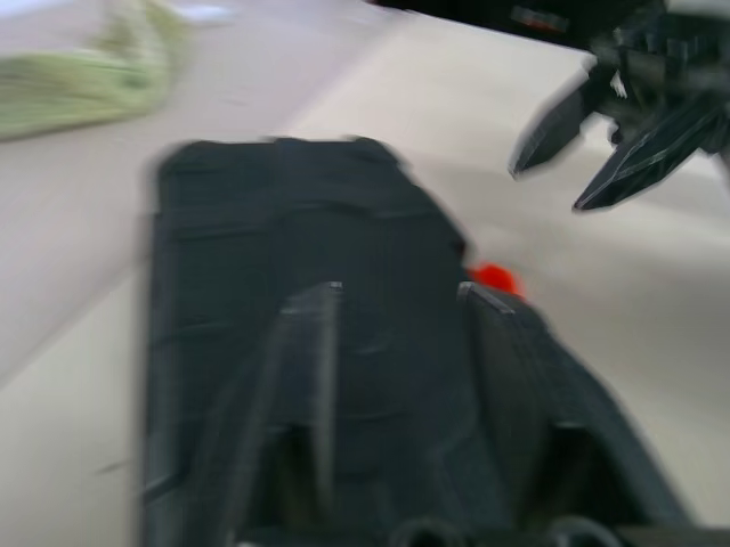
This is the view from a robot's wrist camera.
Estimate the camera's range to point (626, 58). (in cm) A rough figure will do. It's about 21 cm away.
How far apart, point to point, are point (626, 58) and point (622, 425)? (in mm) Around 216 mm.
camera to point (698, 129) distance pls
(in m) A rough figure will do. Depth: 0.18 m.
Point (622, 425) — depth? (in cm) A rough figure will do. It's 6 cm away.
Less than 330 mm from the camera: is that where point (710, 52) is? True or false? true
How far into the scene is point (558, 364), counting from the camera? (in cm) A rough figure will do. 7 cm from the camera.
